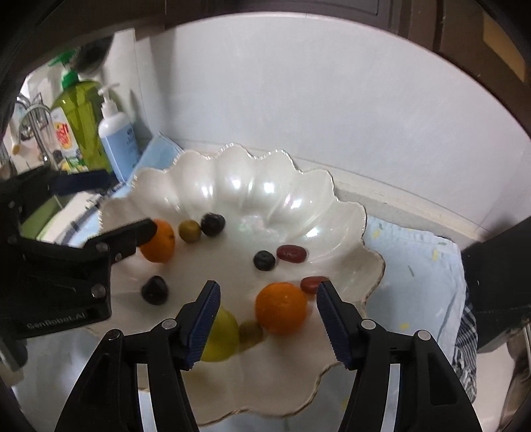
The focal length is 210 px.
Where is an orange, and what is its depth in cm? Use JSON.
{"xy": [281, 303], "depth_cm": 15.2}
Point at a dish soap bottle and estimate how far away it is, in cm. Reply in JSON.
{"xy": [115, 129], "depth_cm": 22.1}
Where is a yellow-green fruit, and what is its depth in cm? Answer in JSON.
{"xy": [224, 338], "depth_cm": 12.9}
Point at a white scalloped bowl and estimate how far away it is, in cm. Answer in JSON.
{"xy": [271, 204], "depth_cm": 24.5}
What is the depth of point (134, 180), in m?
0.20
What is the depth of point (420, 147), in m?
0.18
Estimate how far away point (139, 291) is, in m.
0.17
